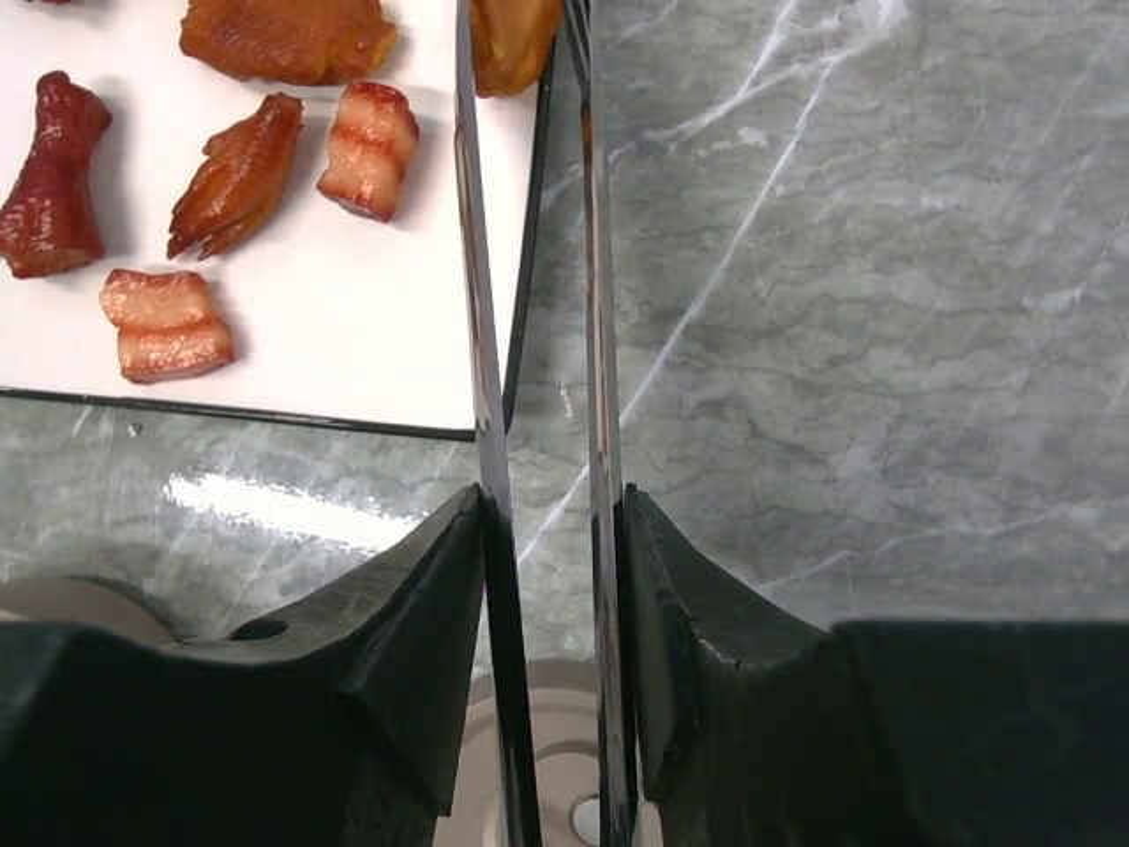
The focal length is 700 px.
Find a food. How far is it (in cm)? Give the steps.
Position in the image: (48, 230)
Edges: (49, 274), (60, 71)
Size in the image = √((60 - 49)² + (274 - 71)²) = 203 px
Physical size ≈ 6.1 cm
Distance = focal length · physical size / size in the image = 700 · 6.1 / 203 = 21.0 cm
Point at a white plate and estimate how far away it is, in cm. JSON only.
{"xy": [343, 304], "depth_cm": 21.8}
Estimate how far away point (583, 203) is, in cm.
21.9
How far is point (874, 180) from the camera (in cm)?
21.2
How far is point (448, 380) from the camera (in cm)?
20.7
